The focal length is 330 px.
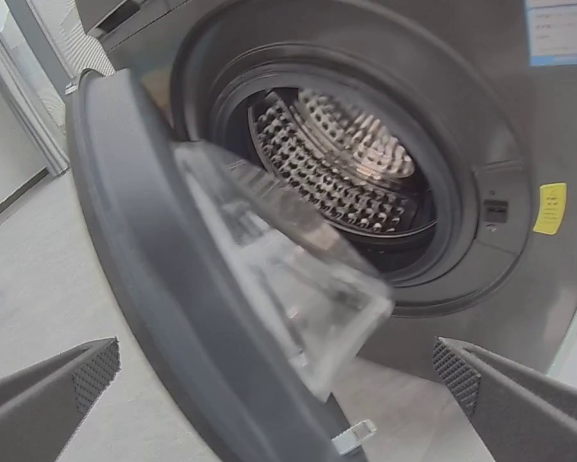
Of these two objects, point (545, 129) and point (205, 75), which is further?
point (205, 75)

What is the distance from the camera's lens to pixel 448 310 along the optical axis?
409 mm

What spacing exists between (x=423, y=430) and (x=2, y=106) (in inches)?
153.09

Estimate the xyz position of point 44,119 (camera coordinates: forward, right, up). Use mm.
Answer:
(2625, -2379, 1010)

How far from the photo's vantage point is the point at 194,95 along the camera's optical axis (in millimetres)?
372

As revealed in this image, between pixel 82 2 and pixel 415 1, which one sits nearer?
pixel 415 1

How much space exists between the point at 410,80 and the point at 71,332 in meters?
1.366

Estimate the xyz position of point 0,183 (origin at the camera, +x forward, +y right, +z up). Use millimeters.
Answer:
(2652, -2890, 376)

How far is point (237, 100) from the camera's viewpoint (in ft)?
1.123

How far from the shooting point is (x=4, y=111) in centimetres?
247.6

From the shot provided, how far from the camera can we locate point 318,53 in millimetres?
248

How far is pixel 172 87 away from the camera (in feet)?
1.238

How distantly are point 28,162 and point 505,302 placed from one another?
12.793ft

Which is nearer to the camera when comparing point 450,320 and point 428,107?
point 428,107

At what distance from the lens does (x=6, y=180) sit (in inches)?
105.86

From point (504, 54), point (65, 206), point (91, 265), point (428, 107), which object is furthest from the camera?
point (65, 206)

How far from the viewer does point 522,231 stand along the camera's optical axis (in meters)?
0.265

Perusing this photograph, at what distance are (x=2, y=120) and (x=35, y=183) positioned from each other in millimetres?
758

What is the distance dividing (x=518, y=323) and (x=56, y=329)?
1.455 metres

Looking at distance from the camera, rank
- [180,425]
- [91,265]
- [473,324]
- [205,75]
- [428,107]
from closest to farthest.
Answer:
1. [428,107]
2. [205,75]
3. [473,324]
4. [180,425]
5. [91,265]

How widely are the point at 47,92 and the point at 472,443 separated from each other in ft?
11.979

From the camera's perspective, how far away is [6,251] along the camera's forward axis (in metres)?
2.045

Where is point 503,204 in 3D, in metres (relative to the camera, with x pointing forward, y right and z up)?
(0.259, 0.184, 0.017)
